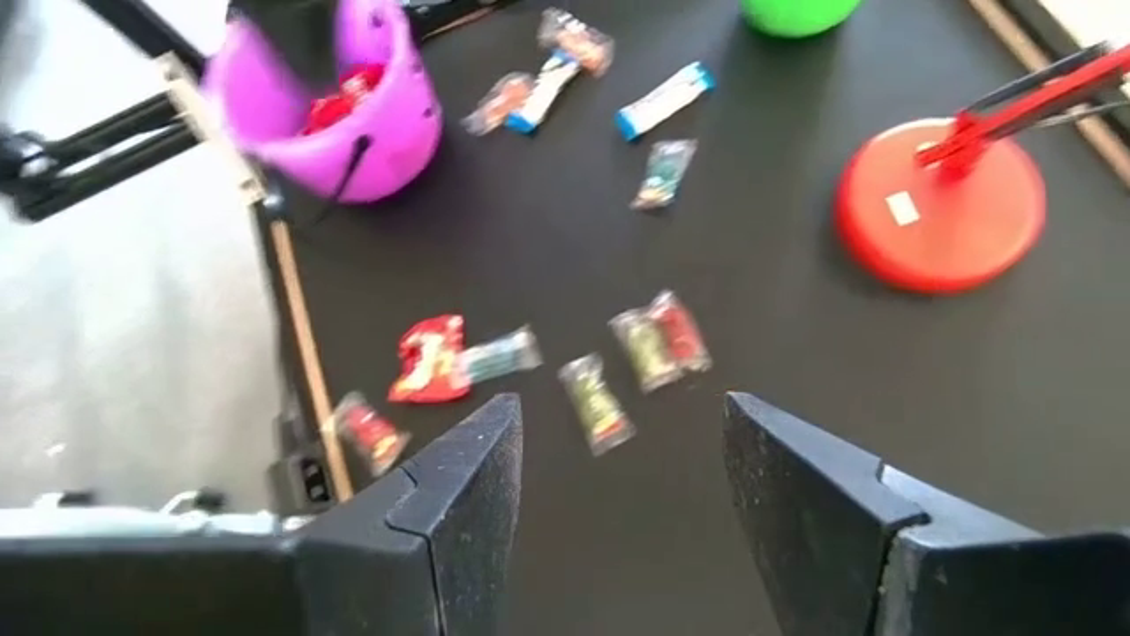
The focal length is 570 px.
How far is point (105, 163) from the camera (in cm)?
62.8
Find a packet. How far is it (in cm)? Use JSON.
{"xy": [610, 430], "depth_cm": 47.5}
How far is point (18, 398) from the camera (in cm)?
161.1
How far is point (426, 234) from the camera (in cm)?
56.0
